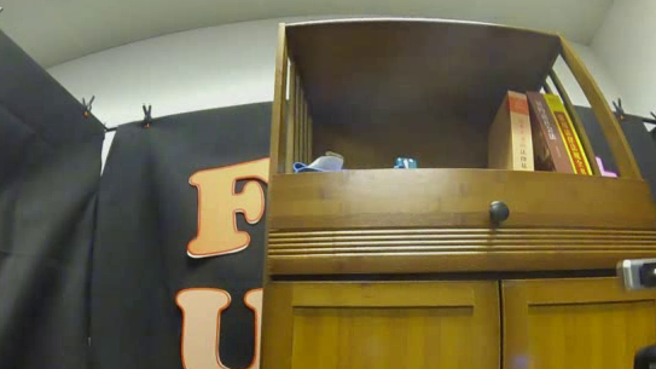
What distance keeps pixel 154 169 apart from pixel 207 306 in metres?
0.58

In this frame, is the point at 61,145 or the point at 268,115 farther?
the point at 268,115

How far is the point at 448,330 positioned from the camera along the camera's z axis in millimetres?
407

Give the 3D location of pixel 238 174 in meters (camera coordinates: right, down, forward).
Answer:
(-0.262, -0.037, 1.131)

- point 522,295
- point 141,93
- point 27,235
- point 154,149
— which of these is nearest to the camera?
point 522,295

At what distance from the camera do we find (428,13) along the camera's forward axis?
91.00 inches

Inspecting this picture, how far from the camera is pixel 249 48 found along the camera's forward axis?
2.27m

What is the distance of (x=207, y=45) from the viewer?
234.3 cm

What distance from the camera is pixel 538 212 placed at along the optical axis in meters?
0.46

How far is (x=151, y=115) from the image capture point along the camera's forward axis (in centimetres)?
141.8

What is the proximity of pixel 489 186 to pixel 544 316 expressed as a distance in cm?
20.0

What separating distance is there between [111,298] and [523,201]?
102.6 centimetres

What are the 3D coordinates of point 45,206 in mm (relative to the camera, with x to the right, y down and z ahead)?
(-734, 21, 824)

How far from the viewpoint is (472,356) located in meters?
0.39

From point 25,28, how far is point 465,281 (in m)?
3.27

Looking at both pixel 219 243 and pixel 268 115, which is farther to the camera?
pixel 268 115

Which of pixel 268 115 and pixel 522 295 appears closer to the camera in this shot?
pixel 522 295

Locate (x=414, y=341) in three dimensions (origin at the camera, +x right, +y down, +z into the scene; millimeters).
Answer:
(106, 199, 404)

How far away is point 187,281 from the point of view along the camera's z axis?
968 millimetres

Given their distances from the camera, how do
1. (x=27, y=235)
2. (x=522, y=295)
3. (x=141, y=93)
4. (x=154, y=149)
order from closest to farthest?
1. (x=522, y=295)
2. (x=27, y=235)
3. (x=154, y=149)
4. (x=141, y=93)

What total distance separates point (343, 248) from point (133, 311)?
0.79 meters

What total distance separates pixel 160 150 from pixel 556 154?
1.18m

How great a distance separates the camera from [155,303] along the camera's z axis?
95.8 cm
